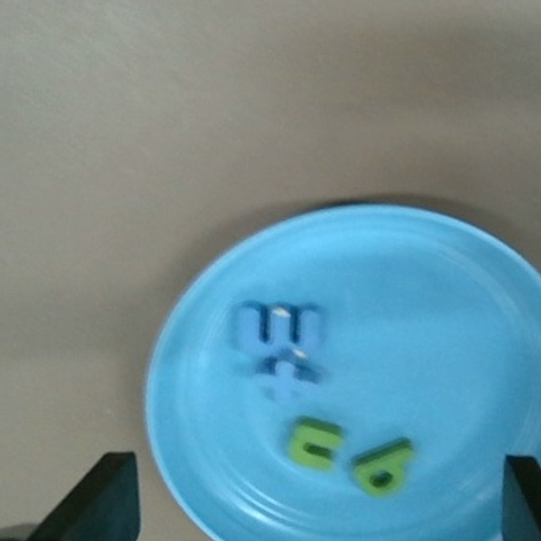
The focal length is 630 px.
Question for the scene: gripper goes 8.3 cm ahead in its facing direction — is the blue plate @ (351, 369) still beyond it? Return a boolean. Answer: true
how much left or right till im lined up with the blue plate Answer: right: 0.6 cm
